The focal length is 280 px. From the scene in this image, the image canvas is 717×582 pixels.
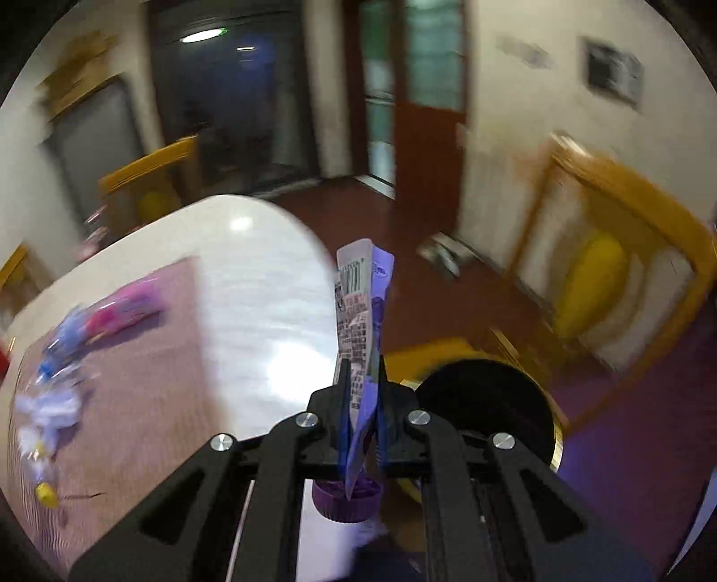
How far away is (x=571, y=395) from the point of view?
2.989ft

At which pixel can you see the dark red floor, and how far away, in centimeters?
[403, 232], 192.2 centimeters

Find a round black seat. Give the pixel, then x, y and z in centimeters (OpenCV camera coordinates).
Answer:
[489, 403], at (21.8, 18.5, 40.9)

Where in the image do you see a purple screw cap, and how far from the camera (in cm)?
(340, 498), 8.6 cm

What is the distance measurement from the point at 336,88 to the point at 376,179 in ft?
3.581

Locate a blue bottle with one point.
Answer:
[62, 340]

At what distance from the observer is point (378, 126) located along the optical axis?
2555mm

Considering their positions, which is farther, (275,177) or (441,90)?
(275,177)

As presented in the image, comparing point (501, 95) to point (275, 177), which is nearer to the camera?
point (501, 95)

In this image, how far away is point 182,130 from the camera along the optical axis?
5.814 feet

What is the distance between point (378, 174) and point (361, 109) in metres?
0.767

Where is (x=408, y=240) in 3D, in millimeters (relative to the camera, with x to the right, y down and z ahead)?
(311, -377, 1843)

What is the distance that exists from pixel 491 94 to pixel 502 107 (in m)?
0.102

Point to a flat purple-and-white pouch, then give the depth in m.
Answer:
(360, 313), 0.105 m

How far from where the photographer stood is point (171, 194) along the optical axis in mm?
732

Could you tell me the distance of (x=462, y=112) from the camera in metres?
1.246

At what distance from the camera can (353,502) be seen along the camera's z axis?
0.284 feet

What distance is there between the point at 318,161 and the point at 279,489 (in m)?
2.954

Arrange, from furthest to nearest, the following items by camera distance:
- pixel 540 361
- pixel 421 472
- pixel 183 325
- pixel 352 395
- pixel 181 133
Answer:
1. pixel 181 133
2. pixel 540 361
3. pixel 183 325
4. pixel 352 395
5. pixel 421 472

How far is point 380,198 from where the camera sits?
7.829ft

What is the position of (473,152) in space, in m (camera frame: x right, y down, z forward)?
(0.637, -0.819, 1.328)

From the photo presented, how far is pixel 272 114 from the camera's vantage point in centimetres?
221.1
